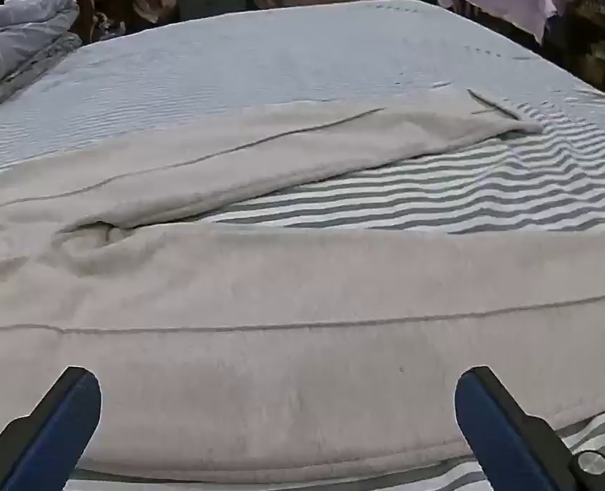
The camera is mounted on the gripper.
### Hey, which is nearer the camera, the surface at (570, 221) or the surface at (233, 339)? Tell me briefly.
The closer one is the surface at (233, 339).

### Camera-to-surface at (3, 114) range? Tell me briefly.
I'd estimate 796 mm.

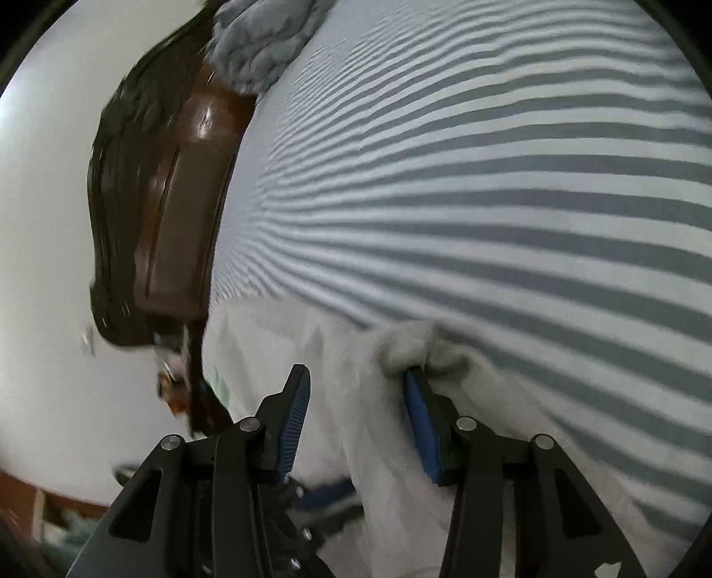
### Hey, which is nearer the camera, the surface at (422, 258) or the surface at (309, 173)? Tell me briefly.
The closer one is the surface at (422, 258).

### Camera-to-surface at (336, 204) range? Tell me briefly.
I'd estimate 189 mm.

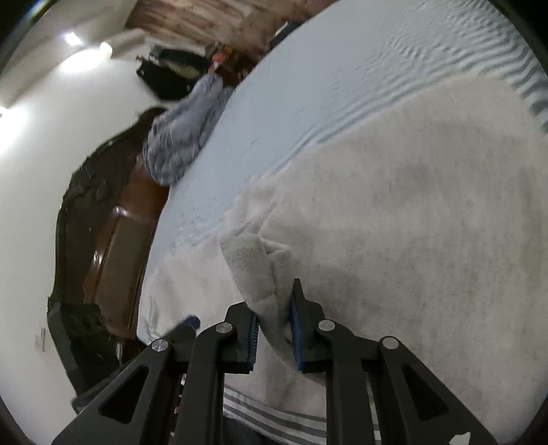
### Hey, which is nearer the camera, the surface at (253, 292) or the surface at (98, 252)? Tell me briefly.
The closer one is the surface at (253, 292).

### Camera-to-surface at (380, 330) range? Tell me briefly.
I'd estimate 98 mm.

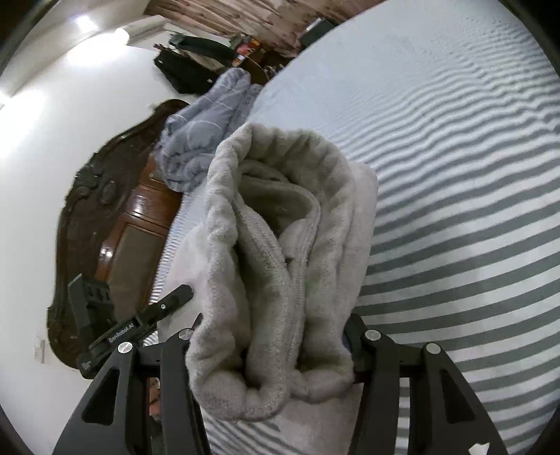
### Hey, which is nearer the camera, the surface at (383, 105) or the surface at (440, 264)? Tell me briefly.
The closer one is the surface at (440, 264).

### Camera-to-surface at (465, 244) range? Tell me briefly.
I'd estimate 101 mm.

